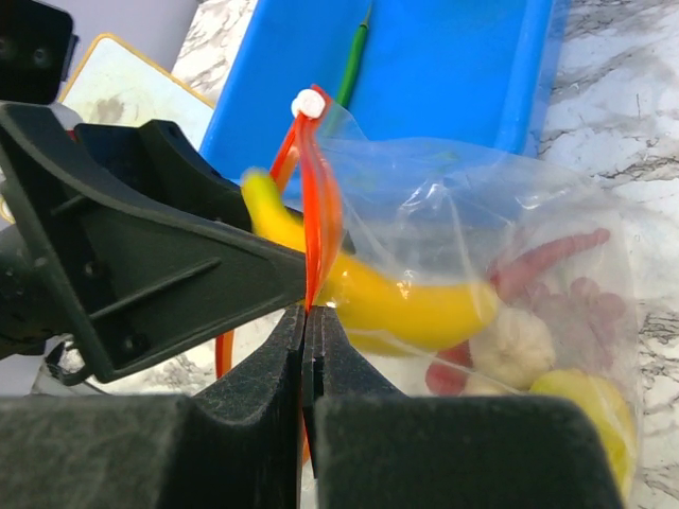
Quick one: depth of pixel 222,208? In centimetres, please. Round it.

It's about 22 centimetres away.

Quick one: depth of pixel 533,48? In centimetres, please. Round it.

It's about 27 centimetres away.

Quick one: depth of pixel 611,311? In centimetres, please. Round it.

It's about 30 centimetres away.

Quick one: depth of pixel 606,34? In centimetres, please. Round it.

It's about 38 centimetres away.

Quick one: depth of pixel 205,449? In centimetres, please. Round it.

It's about 4 centimetres away.

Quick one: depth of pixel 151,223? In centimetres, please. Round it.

It's about 16 centimetres away.

